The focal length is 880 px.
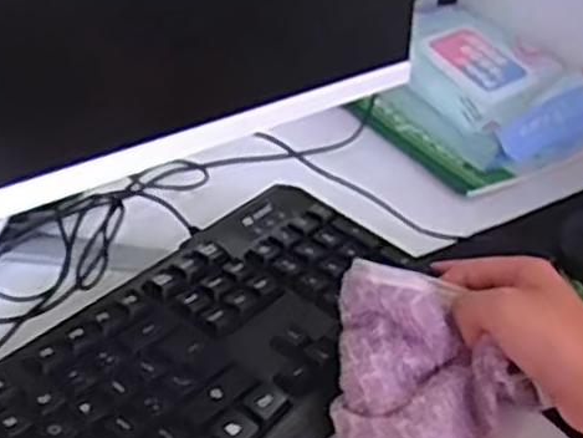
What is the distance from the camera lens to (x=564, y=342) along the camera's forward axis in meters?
0.424

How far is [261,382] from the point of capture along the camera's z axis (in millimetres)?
459

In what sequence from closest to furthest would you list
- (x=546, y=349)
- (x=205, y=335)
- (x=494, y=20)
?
(x=546, y=349) → (x=205, y=335) → (x=494, y=20)

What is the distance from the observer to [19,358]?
455 mm

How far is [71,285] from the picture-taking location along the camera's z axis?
54.6 cm

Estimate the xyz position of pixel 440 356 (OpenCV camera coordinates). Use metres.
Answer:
(0.079, 0.073, 0.461)

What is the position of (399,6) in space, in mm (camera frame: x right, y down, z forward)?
(70, -136, 578)

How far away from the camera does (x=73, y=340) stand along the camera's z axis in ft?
1.532

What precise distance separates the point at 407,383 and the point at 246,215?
0.550 ft

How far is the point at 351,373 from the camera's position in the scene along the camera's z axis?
1.470 ft

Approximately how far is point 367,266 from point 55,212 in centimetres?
22.9

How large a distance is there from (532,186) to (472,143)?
0.056 meters

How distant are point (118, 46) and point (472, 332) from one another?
480 millimetres

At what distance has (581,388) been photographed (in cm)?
42.1

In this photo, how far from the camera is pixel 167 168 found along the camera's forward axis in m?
0.603

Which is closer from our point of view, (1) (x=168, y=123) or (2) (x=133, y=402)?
(2) (x=133, y=402)

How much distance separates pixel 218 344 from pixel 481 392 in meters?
0.144

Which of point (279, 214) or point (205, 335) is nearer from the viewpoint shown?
point (205, 335)

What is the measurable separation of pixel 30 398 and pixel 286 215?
0.675 ft

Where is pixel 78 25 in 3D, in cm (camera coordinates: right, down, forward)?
(-18.7, -17.0, 82.1)

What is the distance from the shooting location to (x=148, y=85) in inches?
32.52

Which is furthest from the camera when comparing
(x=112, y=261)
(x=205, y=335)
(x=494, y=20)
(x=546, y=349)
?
(x=494, y=20)

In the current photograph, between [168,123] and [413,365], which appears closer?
[413,365]
